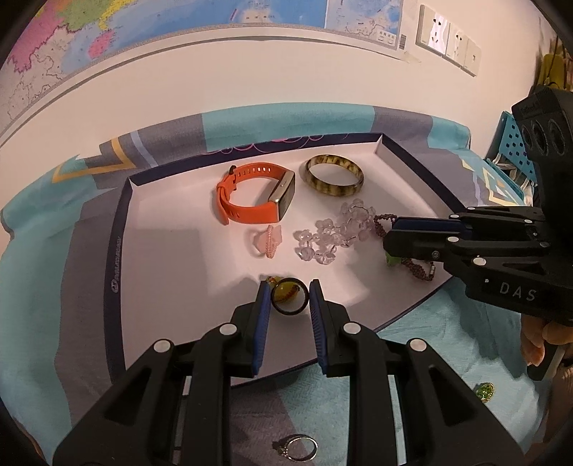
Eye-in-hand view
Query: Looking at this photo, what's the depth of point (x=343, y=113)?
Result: ~28.0 centimetres
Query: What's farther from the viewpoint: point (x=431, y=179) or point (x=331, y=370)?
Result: Point (x=431, y=179)
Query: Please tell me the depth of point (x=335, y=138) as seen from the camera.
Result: ~23.0 centimetres
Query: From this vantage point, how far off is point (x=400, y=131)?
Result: ~33.2 centimetres
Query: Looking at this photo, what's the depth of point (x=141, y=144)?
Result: ~20.8 centimetres
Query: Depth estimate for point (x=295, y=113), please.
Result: ~26.0 centimetres
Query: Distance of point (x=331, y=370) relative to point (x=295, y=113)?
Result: ~28.2 centimetres
